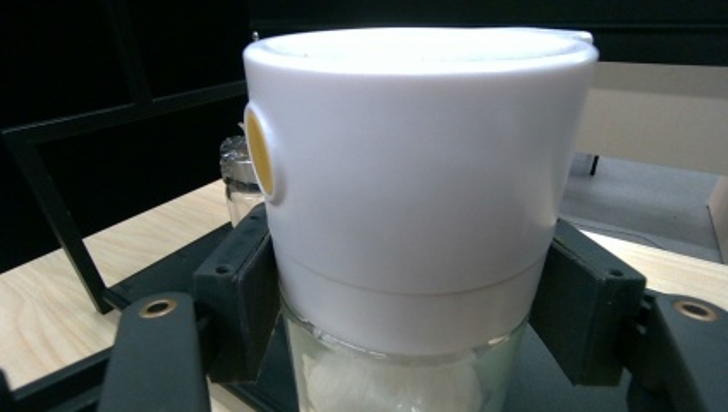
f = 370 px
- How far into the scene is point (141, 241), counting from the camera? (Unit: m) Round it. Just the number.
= 0.36
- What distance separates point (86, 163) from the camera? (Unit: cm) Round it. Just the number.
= 67
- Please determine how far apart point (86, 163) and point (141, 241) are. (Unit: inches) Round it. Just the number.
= 17
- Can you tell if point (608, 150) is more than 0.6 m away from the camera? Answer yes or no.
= yes
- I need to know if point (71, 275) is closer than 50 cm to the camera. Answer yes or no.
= yes
